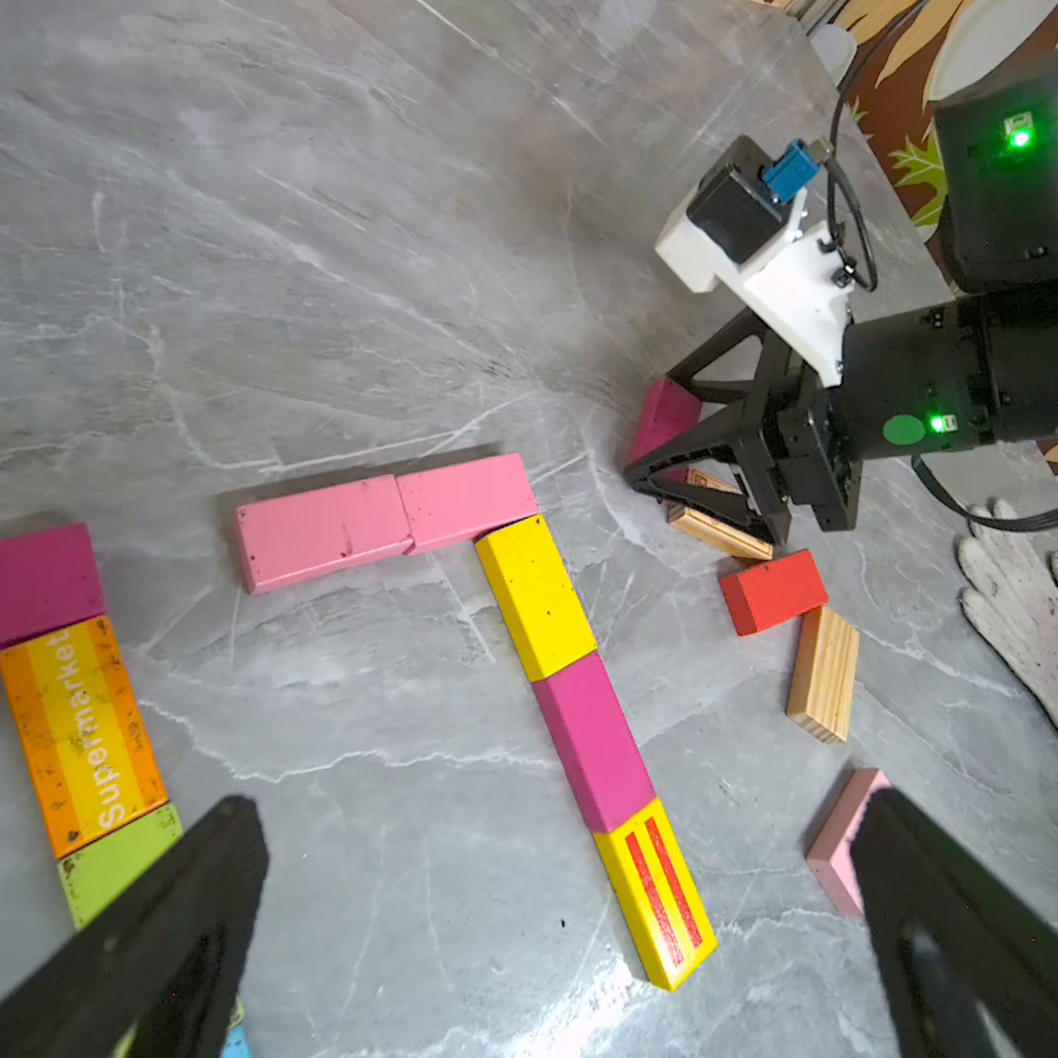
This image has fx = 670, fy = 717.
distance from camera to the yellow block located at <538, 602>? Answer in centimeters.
28.3 cm
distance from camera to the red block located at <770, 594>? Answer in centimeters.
35.1 cm
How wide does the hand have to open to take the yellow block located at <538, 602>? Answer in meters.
0.032 m
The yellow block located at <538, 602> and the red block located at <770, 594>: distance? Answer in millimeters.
138 mm
